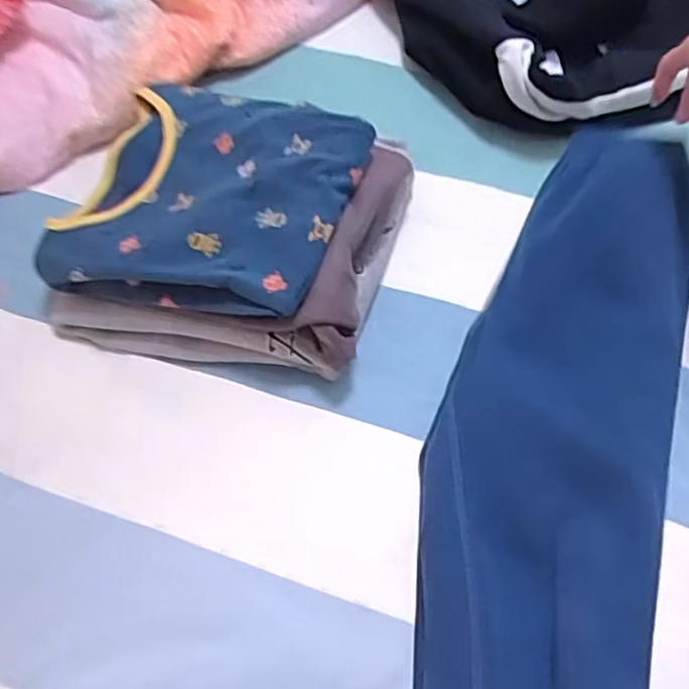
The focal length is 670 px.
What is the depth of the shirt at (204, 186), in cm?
62.9
